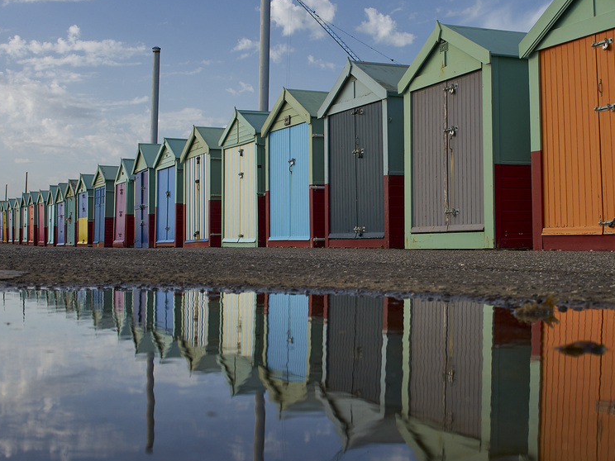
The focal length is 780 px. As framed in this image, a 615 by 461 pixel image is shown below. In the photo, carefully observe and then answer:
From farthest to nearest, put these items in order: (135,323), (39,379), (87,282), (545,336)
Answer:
1. (87,282)
2. (135,323)
3. (545,336)
4. (39,379)

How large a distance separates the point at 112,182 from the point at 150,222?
8376 mm

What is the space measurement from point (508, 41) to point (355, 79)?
4.43 meters

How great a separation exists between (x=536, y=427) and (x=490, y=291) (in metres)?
2.82

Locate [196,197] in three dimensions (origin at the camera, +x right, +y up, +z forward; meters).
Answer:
(-3.62, 1.13, 26.23)

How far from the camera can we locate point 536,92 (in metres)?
11.2

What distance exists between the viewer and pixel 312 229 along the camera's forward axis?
18128mm

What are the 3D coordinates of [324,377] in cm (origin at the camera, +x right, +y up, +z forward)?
(5, -39, 211)

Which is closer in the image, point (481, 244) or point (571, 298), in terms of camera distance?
point (571, 298)

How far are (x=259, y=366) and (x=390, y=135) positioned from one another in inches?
521

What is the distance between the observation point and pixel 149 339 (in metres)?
2.81

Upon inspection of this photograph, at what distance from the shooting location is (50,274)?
636cm

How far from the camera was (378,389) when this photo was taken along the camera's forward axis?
6.41 feet

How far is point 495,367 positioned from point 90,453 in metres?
1.19

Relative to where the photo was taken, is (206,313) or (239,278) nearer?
(206,313)

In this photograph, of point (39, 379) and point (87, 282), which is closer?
point (39, 379)

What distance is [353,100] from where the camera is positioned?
16.6 meters

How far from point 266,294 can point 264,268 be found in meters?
2.36

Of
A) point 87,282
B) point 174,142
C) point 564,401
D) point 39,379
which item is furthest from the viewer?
point 174,142

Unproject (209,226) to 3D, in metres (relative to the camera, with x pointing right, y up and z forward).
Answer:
(-3.01, 0.13, 24.75)

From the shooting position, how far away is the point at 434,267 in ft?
21.4

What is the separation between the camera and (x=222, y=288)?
499 cm

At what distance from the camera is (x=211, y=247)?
23.6 m
